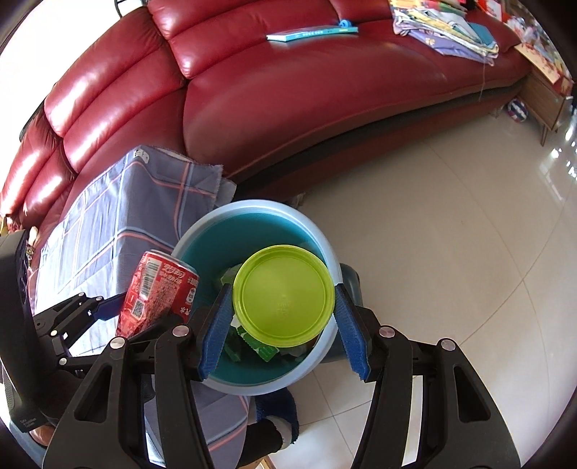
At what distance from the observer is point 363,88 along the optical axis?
392 mm

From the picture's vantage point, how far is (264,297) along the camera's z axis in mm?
116

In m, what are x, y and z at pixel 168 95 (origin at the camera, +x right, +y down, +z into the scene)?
(-0.453, -0.563, 0.677)

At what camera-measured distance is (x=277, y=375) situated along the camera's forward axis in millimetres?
207

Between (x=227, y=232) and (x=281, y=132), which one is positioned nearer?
(x=227, y=232)

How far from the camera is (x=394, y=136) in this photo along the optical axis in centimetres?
53.2

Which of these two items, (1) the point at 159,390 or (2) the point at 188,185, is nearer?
(1) the point at 159,390

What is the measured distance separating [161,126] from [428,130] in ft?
2.74

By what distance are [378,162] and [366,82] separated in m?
0.41

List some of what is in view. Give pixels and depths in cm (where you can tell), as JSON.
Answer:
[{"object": "red leather sofa", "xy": [288, 108], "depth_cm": 40.4}, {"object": "can", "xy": [155, 288], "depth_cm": 14.8}, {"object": "round lime-green plastic lid", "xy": [283, 294], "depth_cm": 11.7}, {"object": "book", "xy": [310, 33]}]

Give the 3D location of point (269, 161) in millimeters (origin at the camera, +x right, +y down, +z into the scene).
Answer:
(-25, -157, 454)

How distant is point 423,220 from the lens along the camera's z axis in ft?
2.03

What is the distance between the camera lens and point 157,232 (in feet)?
1.07

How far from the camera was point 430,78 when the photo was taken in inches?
14.71

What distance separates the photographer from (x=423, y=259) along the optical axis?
1.881ft

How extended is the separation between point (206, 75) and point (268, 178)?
0.51m

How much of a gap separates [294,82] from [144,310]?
50.4 cm

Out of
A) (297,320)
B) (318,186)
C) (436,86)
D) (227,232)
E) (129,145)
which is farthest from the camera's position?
(318,186)
